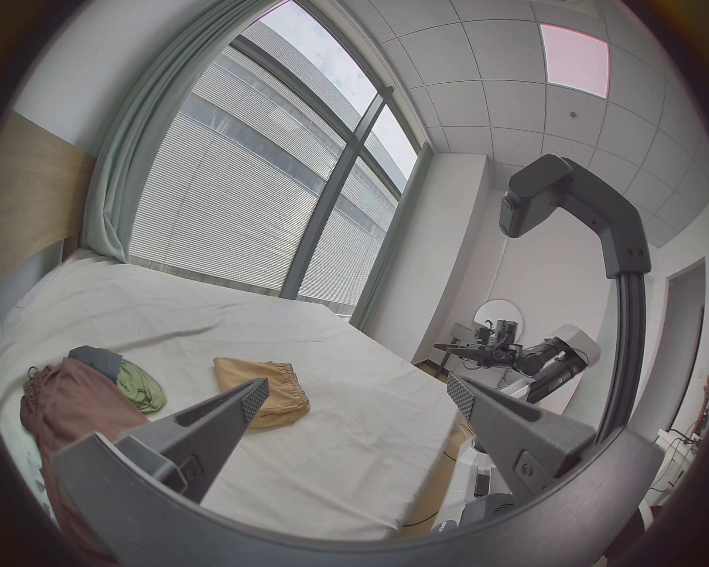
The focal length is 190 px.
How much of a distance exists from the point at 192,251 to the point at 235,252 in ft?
0.998

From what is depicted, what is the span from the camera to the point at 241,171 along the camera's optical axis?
3.570 ft

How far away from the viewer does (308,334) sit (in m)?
1.065

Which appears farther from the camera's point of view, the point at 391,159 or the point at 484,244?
the point at 484,244

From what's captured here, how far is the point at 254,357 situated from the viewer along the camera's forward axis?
63.2cm

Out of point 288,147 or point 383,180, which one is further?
point 383,180

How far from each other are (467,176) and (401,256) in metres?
1.419

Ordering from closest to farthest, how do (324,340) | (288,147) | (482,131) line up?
(324,340) → (288,147) → (482,131)

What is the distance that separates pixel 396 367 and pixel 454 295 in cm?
179.5

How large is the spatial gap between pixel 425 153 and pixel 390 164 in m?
0.688

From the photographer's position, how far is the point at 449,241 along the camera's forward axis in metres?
2.099

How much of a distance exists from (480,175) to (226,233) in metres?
2.857

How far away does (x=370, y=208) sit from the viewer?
211.8cm

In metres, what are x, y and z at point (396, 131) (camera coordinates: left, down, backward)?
(-0.540, -1.972, -2.041)

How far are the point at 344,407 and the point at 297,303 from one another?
1.119 metres

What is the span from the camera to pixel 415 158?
8.112ft

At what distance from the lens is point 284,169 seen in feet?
4.366

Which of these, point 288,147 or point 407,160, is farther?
point 407,160

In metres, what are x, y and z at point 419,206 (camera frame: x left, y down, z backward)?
(-0.875, -1.041, -2.382)

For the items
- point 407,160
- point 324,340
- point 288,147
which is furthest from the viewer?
point 407,160

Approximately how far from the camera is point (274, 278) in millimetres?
1577

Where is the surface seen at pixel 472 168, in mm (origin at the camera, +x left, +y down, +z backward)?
(-1574, -1552, -2066)

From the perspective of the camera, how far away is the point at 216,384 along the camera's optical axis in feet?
1.393
